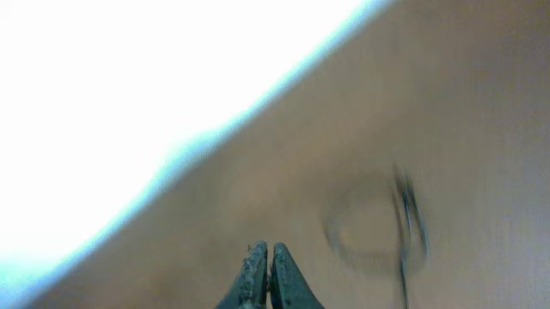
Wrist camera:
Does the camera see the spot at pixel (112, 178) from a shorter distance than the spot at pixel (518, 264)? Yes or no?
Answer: No
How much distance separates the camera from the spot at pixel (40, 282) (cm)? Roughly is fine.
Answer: It's 61 centimeters away.
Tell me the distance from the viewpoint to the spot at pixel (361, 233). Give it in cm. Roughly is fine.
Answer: Close to 34 centimeters.
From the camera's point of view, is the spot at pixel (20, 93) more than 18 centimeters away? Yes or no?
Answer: Yes
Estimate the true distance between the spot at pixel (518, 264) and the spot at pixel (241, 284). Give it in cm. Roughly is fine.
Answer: Looks like 32 centimeters.
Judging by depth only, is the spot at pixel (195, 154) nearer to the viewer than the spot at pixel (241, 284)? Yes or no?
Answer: No
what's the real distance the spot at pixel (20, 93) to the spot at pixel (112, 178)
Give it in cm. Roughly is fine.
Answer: Estimated: 19 centimeters.
